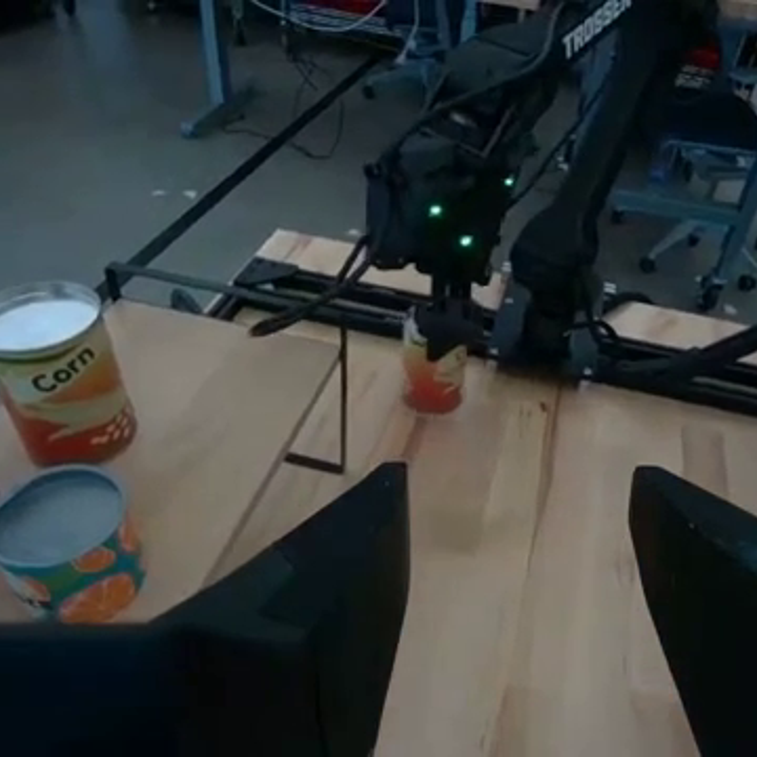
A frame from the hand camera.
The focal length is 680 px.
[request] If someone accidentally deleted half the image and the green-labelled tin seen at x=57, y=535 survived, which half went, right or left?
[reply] Right.
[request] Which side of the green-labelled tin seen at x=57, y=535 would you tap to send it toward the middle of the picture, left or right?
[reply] Left.
